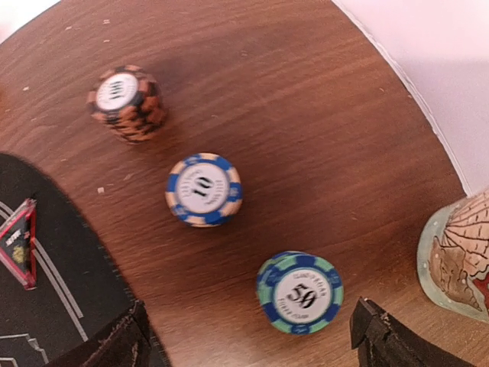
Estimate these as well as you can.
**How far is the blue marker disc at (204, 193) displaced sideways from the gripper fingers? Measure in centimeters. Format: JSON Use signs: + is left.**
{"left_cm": 2.5}

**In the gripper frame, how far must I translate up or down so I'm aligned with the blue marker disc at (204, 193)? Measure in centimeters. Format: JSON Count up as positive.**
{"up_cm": 2.6}

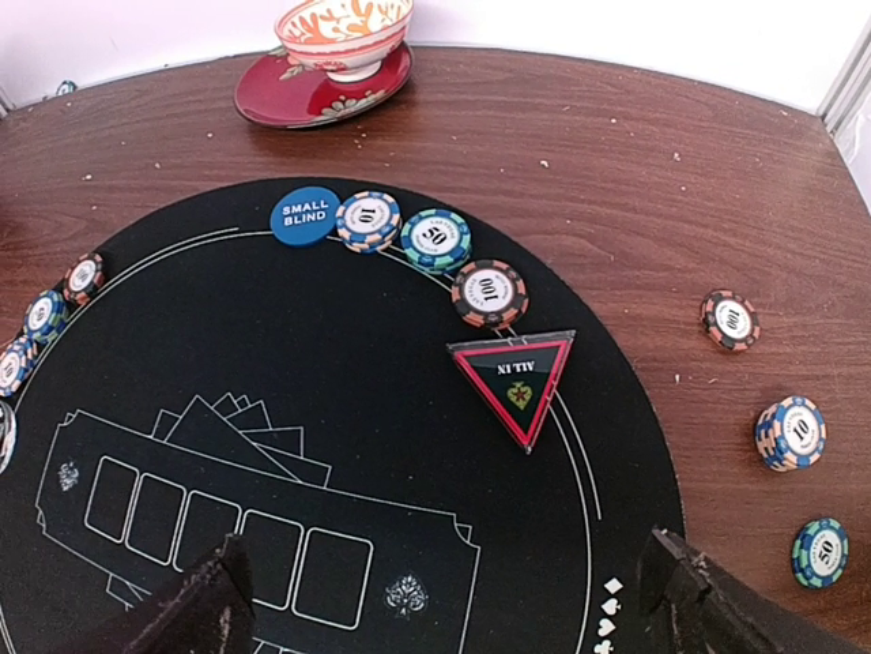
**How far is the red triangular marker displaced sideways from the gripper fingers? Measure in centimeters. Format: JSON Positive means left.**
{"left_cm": -3.5}

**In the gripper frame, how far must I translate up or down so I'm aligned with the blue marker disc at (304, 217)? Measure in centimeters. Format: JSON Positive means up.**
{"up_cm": 3.5}

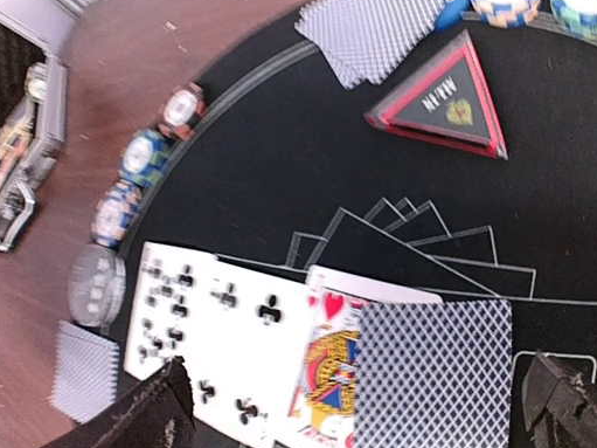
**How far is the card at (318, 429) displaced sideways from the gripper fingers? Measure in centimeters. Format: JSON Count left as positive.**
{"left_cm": 1.8}

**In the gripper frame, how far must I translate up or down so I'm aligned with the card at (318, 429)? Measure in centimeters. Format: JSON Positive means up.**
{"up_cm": -7.2}

